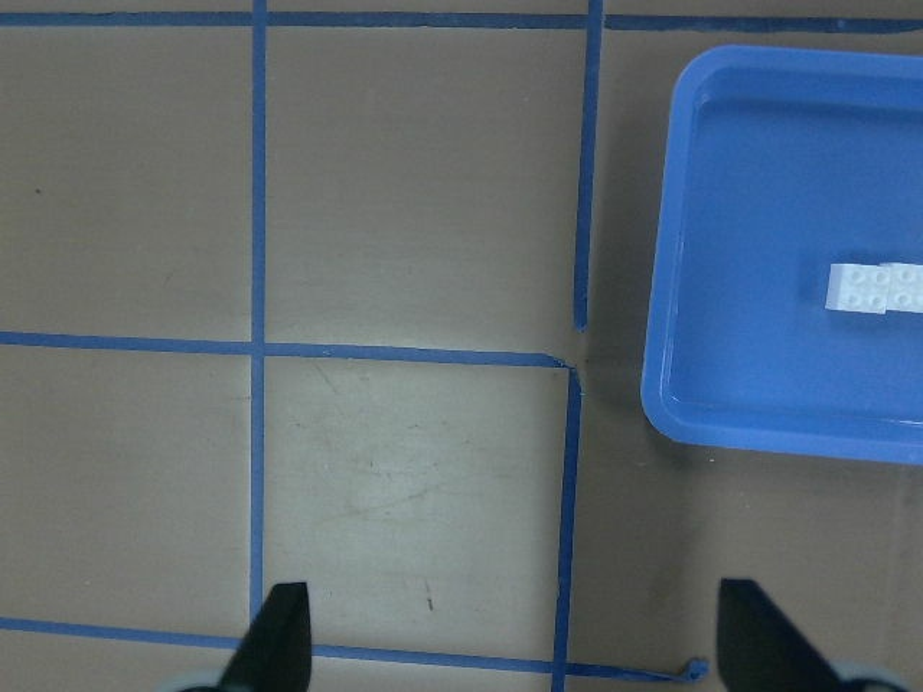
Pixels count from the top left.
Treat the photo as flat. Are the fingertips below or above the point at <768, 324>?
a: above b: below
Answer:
b
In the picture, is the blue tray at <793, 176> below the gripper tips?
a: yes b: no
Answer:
b
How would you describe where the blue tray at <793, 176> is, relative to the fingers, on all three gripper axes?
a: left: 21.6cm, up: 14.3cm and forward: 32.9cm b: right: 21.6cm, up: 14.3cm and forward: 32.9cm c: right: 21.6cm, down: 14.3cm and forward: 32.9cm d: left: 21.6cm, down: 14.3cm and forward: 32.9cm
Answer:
b
